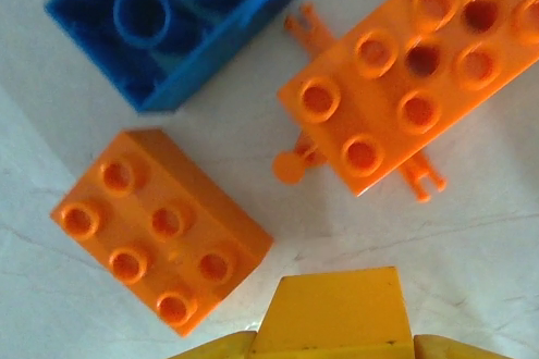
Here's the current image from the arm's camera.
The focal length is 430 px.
1. If the picture were mirrored top-to-bottom, would the blue brick @ <159, 9> then sit nearer the top edge than the orange brick @ <145, 210>?
No
2. If the photo were rotated 360 degrees, which side would the orange brick @ <145, 210> end up on, left or right?
Left
3. If air were blown at the orange brick @ <145, 210> from the outside inward toward the photo's middle, which way would the orange brick @ <145, 210> be pushed, left or right?
Right
